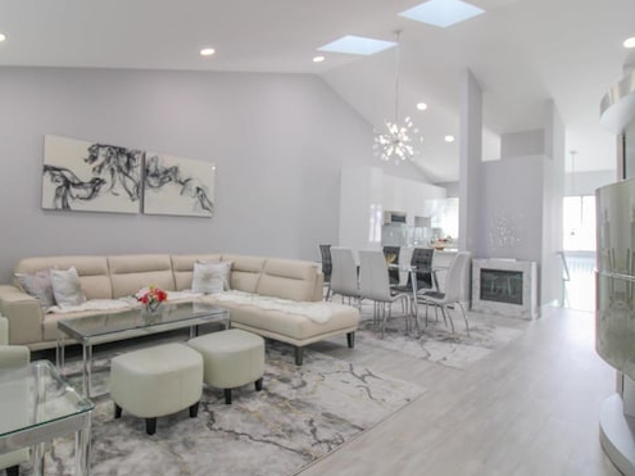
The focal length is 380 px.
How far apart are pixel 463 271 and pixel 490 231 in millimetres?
2202

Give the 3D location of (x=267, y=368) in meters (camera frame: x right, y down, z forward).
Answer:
(-0.45, 1.15, 3.35)

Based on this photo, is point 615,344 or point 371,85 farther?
point 371,85

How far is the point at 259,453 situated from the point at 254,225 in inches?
178

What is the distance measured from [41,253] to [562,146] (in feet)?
27.6

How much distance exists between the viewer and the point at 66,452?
6.35 feet

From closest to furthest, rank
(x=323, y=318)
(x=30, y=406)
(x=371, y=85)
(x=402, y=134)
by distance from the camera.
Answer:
(x=30, y=406) → (x=323, y=318) → (x=402, y=134) → (x=371, y=85)

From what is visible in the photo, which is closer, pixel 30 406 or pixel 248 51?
pixel 30 406

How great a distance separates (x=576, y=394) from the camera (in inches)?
127

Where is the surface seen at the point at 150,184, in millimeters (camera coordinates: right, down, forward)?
(-2211, -711, 4872)

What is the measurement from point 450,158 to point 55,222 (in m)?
8.75

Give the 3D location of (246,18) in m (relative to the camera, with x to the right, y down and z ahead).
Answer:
(-0.70, -2.14, 3.67)

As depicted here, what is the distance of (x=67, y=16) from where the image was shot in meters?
2.83

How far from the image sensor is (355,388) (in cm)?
305

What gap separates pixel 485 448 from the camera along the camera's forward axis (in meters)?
2.28

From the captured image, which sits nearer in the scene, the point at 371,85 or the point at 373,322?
the point at 373,322

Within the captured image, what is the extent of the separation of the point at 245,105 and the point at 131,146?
2055 millimetres

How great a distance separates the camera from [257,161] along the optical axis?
630 centimetres

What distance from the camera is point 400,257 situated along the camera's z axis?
262 inches

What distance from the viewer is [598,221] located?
2373 mm

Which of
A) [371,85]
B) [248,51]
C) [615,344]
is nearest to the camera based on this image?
[615,344]

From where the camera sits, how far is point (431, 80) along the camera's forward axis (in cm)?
706

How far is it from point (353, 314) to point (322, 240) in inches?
149
